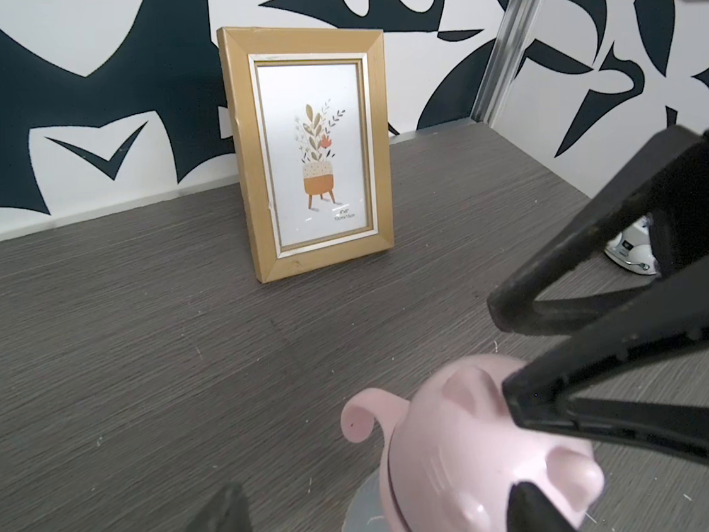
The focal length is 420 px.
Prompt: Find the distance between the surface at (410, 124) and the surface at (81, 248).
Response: roughly 48.8 cm

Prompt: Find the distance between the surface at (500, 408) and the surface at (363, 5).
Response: roughly 51.3 cm

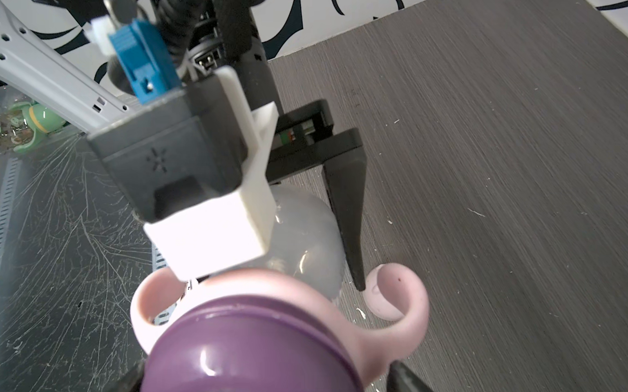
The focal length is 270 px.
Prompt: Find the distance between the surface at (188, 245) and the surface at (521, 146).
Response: roughly 52.9 cm

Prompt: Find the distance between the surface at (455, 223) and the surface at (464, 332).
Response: roughly 13.8 cm

